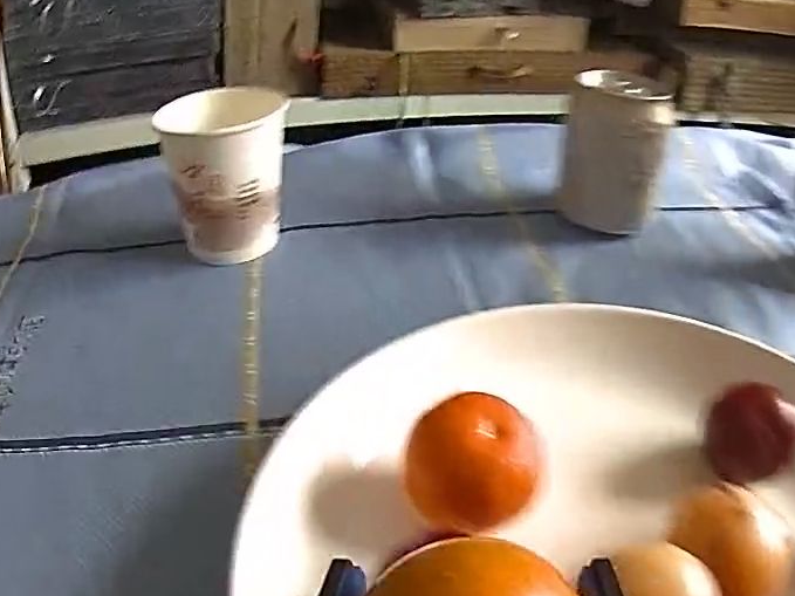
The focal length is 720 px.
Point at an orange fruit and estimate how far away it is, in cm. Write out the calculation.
Pixel: (475, 459)
Edges: (404, 462), (541, 462)
Span in pixels = 541 - 404 = 137 px
Real span ≈ 4.3 cm
Distance = focal length × real span / span in pixels = 720 × 4.3 / 137 = 22.6 cm
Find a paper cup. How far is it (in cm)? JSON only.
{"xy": [221, 137], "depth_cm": 31.8}
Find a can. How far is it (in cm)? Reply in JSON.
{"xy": [618, 127], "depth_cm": 37.4}
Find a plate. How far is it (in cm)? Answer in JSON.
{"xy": [618, 385], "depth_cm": 29.5}
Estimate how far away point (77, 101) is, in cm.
102.1
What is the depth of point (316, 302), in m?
0.352
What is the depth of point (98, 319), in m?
0.332
